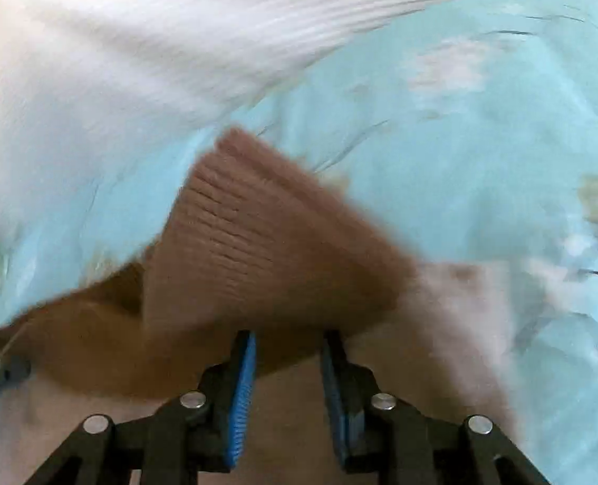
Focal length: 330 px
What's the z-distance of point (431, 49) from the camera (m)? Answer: 0.218m
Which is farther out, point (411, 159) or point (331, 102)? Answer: point (331, 102)
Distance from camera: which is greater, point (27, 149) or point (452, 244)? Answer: point (27, 149)
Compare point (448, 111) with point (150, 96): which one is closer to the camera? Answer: point (448, 111)
